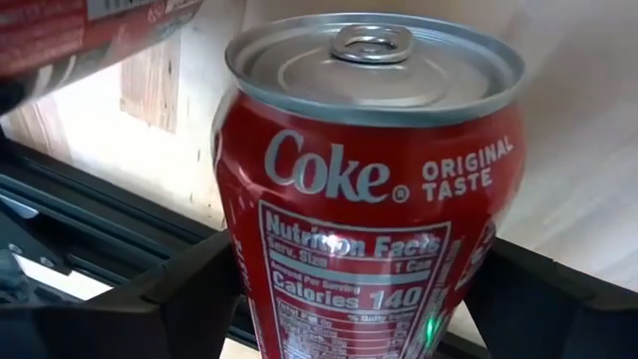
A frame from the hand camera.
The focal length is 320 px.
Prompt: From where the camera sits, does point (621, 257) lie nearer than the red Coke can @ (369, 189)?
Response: no

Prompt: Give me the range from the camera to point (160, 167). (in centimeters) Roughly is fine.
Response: around 14 centimeters

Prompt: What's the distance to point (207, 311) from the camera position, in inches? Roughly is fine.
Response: around 3 inches

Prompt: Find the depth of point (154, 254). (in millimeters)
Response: around 162 millimeters

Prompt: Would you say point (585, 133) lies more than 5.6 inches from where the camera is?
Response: no

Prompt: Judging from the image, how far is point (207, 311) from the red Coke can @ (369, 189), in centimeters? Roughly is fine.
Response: around 5 centimeters

